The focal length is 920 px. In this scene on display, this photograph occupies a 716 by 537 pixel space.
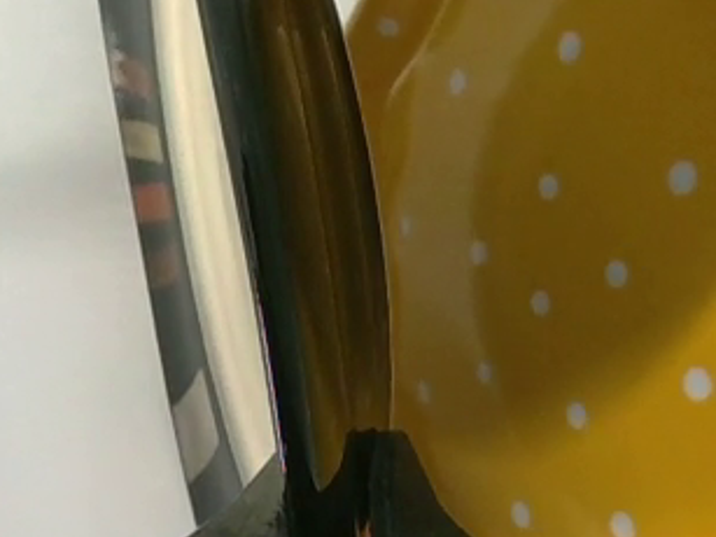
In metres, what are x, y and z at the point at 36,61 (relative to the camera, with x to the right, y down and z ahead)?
(-0.093, -0.060, 0.272)

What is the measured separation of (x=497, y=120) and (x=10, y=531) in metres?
0.170

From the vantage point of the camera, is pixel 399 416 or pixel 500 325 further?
pixel 399 416

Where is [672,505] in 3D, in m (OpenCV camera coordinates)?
(0.064, 0.048, 0.180)

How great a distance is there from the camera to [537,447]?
215 millimetres

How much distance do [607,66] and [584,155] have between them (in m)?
0.019

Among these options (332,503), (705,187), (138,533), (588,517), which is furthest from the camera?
(138,533)

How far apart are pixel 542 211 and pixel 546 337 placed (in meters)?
0.029

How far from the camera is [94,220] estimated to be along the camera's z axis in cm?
31.0

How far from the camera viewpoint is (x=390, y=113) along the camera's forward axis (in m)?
0.256

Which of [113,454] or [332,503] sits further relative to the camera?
[113,454]

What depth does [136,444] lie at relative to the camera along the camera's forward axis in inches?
10.84

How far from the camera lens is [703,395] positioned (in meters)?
0.173

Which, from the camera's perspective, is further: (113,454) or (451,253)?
(113,454)

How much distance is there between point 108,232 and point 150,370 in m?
0.052

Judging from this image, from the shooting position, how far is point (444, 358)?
0.246 metres

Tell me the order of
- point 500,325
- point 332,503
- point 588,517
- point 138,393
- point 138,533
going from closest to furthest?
point 332,503, point 588,517, point 500,325, point 138,533, point 138,393

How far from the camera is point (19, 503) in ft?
0.835

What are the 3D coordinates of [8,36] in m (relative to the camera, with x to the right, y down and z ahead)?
(-0.098, -0.065, 0.263)

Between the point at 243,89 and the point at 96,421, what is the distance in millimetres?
201

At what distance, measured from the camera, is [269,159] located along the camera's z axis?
0.334 ft

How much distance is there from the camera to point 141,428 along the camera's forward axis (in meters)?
0.279

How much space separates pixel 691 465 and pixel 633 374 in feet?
0.073
